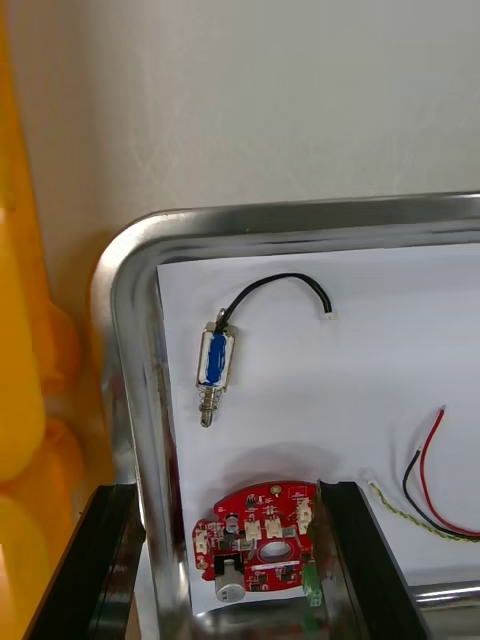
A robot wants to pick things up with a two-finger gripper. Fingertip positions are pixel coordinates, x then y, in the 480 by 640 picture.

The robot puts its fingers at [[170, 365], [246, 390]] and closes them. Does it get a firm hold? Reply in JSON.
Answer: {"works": true}

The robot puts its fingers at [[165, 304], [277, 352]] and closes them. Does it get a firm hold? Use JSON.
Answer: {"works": true}

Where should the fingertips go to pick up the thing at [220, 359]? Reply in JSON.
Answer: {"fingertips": [[176, 344], [251, 363]]}

